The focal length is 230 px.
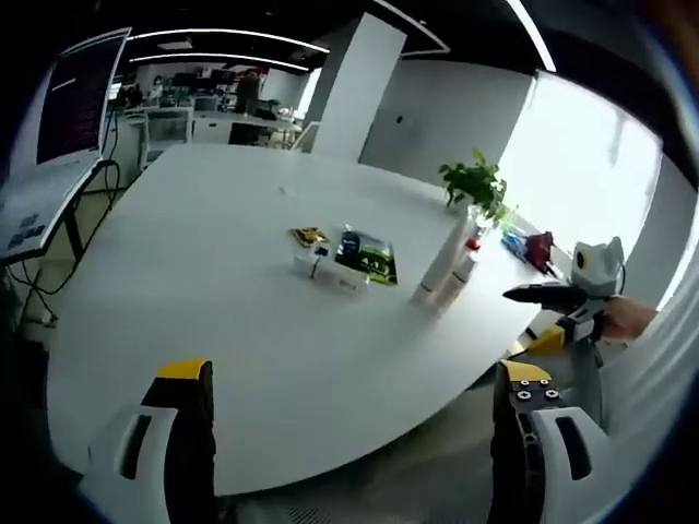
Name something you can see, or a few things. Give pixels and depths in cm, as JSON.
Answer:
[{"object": "dark green packet", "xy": [366, 257], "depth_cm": 45.0}, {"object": "small white bottle", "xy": [328, 266], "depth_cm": 34.8}, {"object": "pump bottle", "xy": [466, 262], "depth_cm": 32.3}, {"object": "large white oval table", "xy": [218, 295], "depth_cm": 26.2}, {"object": "potted plant", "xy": [477, 186], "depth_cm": 93.9}, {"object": "tube", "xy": [440, 262], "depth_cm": 34.5}]

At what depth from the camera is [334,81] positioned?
2.171 meters

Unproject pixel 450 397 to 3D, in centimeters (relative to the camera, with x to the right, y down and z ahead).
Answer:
(12.5, 17.8, 24.4)

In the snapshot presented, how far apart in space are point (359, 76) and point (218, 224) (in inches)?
115.92

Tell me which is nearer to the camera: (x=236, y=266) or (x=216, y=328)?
(x=216, y=328)

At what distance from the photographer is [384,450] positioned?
0.570ft

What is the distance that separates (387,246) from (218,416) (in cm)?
45.5

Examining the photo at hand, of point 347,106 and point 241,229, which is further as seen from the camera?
point 347,106

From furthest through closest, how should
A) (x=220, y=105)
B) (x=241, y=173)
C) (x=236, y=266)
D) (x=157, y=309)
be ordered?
(x=220, y=105) → (x=241, y=173) → (x=236, y=266) → (x=157, y=309)

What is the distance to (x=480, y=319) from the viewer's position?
40.8cm

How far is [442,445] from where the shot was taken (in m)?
0.184

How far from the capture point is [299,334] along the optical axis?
0.263m

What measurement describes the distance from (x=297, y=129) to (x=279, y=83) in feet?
11.636

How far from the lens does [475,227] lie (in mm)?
339

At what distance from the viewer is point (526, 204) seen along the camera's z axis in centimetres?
192.4

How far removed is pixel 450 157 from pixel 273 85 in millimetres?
4555

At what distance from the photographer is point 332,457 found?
0.507 feet

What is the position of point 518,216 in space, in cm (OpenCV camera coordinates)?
(176.0, -48.3, 199.6)
